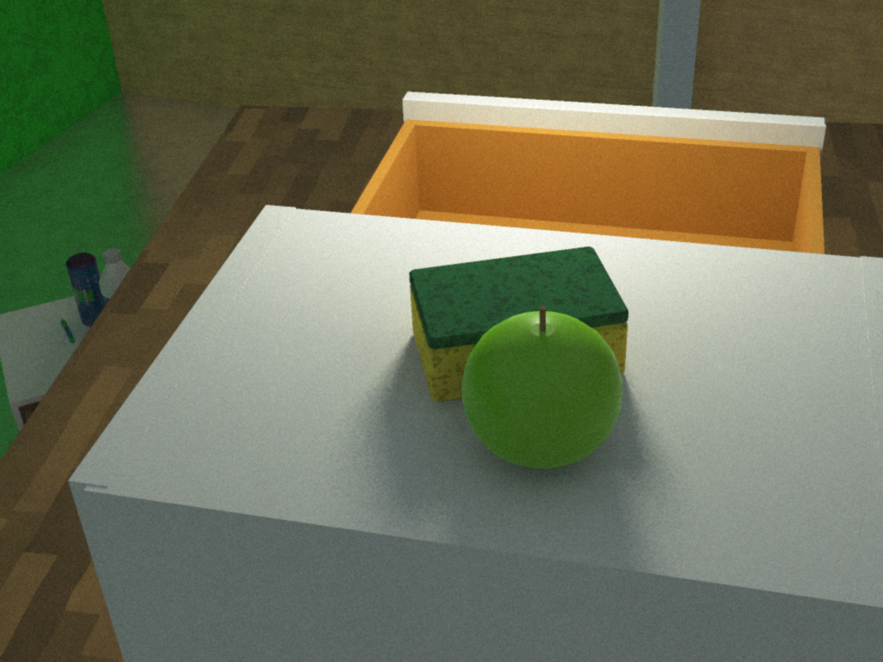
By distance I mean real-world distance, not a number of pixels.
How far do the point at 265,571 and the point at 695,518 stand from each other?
171 millimetres

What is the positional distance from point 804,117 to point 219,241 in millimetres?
1084

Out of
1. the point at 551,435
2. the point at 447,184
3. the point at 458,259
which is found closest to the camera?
the point at 551,435

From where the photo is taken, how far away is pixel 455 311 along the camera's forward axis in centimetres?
49.5

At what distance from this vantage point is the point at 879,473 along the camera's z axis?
0.45m

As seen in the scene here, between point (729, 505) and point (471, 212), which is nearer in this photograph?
point (729, 505)

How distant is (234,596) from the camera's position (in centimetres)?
48.2

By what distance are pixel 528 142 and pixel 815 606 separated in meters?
0.45

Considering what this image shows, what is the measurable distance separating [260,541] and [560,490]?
0.391ft

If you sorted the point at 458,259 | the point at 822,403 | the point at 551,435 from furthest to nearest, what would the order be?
the point at 458,259, the point at 822,403, the point at 551,435

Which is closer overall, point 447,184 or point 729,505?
point 729,505

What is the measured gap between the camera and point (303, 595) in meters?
0.47

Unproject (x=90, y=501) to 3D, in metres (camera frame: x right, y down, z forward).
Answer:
(-0.141, 0.069, 0.468)

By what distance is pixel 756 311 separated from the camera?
1.792 ft

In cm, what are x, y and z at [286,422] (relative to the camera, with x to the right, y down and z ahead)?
(-6.6, 3.9, 49.4)

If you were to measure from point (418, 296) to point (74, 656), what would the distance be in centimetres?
73.8

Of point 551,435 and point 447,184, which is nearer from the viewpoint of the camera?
point 551,435

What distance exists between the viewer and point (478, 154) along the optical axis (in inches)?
31.72

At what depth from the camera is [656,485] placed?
45.4cm

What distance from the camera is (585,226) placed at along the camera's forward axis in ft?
2.67

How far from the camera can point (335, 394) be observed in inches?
20.02

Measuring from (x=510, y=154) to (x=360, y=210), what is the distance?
140mm

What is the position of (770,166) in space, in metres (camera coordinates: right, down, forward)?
(0.215, -0.107, 0.760)
